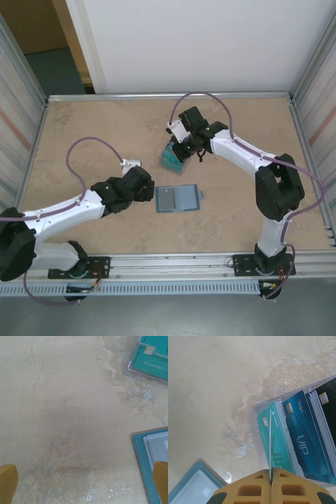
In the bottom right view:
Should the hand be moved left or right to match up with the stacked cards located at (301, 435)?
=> Right.
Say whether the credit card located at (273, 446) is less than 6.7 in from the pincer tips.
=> Yes.
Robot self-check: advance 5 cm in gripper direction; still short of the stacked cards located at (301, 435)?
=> Yes.
